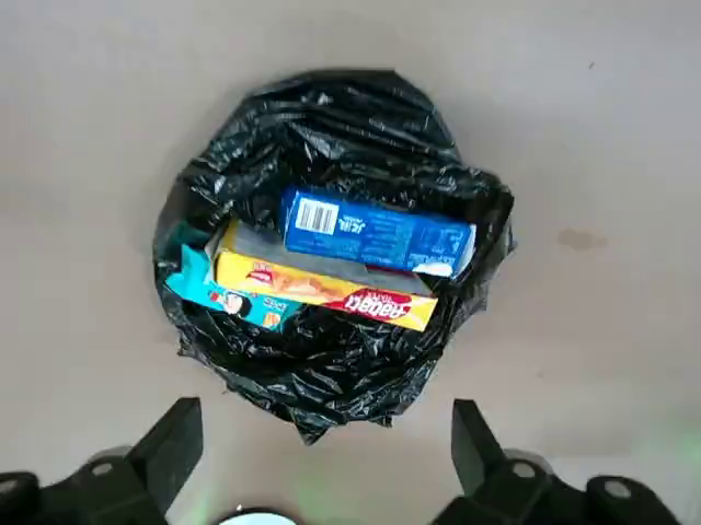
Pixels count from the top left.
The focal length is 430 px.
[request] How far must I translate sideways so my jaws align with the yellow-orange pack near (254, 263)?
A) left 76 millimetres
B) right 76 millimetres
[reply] A) left 76 millimetres
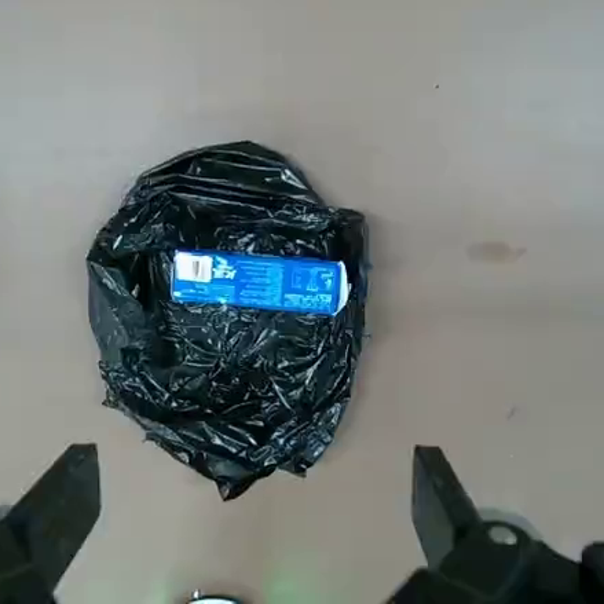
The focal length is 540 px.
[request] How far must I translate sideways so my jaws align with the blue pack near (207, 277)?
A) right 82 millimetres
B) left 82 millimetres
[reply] B) left 82 millimetres
